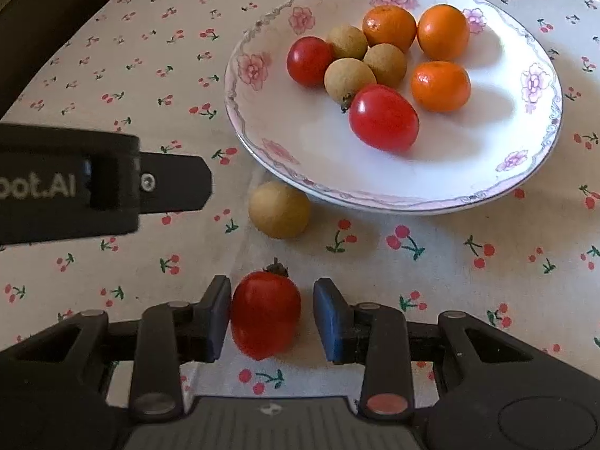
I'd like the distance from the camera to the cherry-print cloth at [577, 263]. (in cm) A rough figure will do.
15 cm
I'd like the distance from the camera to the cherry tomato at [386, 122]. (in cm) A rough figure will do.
18 cm
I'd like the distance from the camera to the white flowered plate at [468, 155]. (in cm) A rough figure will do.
18 cm
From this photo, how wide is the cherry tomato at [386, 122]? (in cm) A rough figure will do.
3 cm
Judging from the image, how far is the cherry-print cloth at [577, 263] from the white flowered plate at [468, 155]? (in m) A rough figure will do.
0.08 m
